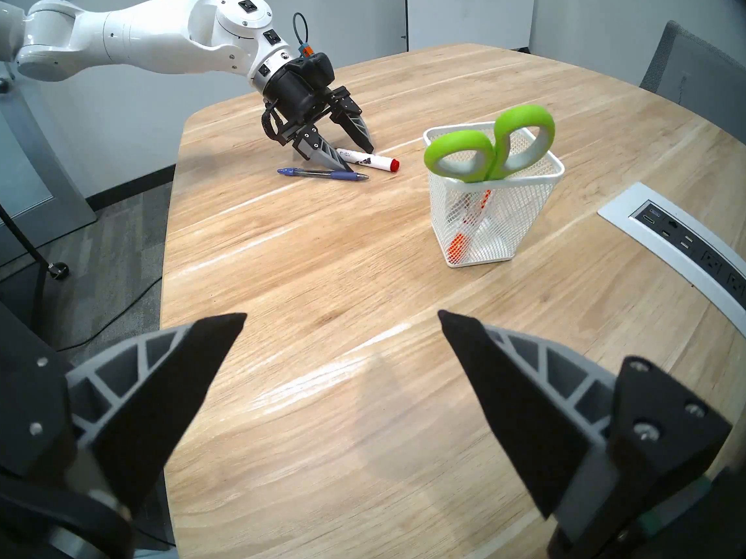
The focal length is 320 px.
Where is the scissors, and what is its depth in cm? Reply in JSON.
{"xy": [490, 164], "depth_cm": 20.1}
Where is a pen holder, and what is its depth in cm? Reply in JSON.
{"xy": [481, 220], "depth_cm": 25.7}
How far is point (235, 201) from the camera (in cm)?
44.0
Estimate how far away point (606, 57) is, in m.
1.855
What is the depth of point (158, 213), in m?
1.784
